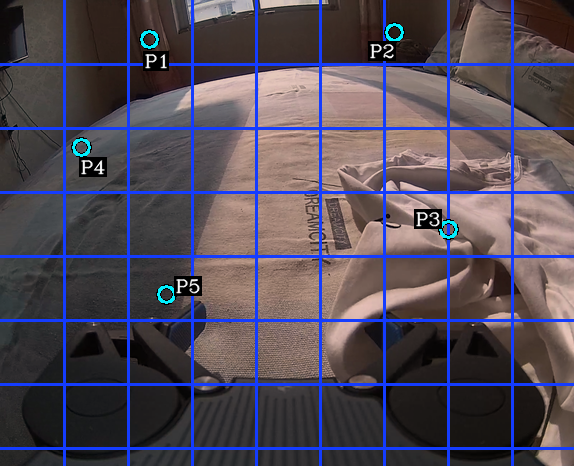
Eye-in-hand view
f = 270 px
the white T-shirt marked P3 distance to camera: 0.17 m
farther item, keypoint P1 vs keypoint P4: keypoint P1
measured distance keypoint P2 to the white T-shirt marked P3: 2.45 m
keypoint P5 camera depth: 0.20 m
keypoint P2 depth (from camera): 1.62 m
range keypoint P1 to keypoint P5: 2.43 m
